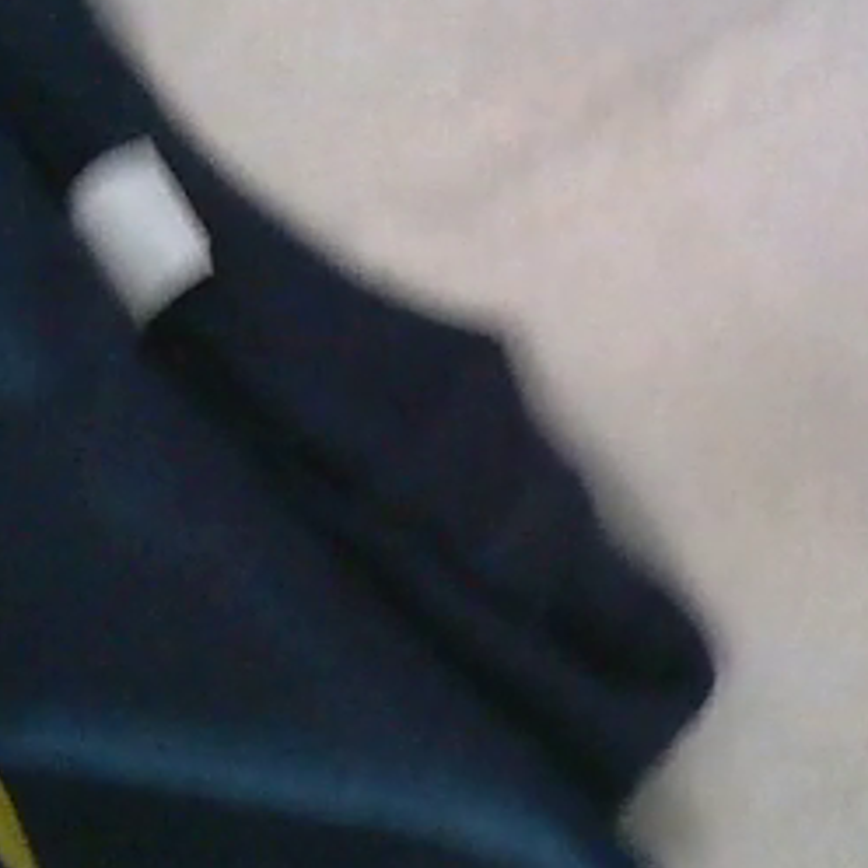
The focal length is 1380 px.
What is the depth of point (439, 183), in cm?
24.5
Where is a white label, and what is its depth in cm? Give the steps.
Location: (138, 229)
Opposite edges: (98, 158), (180, 293)
Size in pixels = sqrt((180 - 98)^2 + (293 - 158)^2) = 158 px
True size: about 3.0 cm
Distance = focal length * true size / size in pixels = 1380 * 3.0 / 158 = 26.2 cm
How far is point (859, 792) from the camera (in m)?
0.233
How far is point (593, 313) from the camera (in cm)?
24.0
